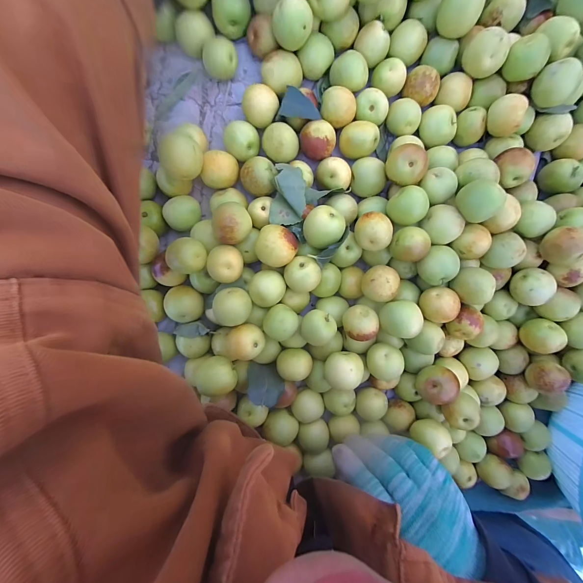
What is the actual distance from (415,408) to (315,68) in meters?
0.373

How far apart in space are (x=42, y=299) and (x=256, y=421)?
23.6cm

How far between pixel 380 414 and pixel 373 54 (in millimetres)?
367

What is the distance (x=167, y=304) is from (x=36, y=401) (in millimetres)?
198

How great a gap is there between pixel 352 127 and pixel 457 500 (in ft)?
1.113

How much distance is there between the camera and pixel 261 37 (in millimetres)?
272

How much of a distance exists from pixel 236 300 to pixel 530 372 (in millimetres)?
322

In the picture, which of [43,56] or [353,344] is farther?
[353,344]

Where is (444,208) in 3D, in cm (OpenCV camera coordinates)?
(14.1, -7.7, 26.8)

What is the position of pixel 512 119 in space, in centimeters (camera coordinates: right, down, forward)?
(20.8, -16.2, 27.3)

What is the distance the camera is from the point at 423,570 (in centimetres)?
15.7

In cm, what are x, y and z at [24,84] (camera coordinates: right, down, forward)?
(-12.7, -9.8, 13.8)

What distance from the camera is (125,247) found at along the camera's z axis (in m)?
0.182

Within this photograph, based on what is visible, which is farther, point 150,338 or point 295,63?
point 295,63

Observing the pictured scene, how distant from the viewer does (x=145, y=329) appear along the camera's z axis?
0.170m

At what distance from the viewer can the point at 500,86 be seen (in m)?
0.287

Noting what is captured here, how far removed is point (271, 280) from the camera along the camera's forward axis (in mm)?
273

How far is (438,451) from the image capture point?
11.30 inches

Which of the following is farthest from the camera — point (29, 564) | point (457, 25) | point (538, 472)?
point (538, 472)

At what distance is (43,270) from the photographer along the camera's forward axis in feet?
0.427

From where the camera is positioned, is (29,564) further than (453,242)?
No

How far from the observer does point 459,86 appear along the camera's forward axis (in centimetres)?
28.8

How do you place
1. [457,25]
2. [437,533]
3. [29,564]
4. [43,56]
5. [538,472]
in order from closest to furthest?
1. [29,564]
2. [43,56]
3. [437,533]
4. [457,25]
5. [538,472]
